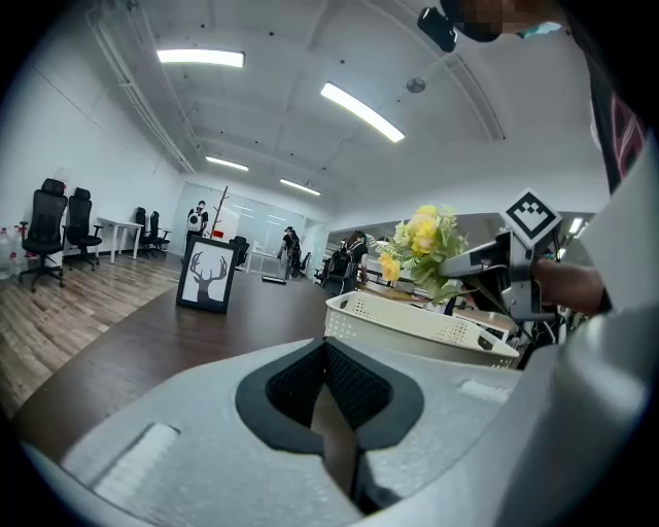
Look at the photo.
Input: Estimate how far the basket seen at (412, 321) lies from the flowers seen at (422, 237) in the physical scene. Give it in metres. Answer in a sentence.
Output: The estimated distance from the basket seen at (412, 321) to the flowers seen at (422, 237) is 0.280 metres.
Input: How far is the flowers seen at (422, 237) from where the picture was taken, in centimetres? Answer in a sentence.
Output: The distance between the lens and the flowers seen at (422, 237) is 24.3 centimetres.
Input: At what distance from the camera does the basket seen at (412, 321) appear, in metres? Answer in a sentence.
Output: The basket seen at (412, 321) is at a depth of 0.400 metres.
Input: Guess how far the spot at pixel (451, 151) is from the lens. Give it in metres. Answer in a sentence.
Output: The z-distance from the camera to the spot at pixel (451, 151) is 2.010 metres.
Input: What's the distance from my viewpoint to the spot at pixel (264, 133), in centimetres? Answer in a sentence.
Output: The distance from the camera to the spot at pixel (264, 133) is 311.3 centimetres.
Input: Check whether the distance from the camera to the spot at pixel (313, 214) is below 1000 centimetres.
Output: yes
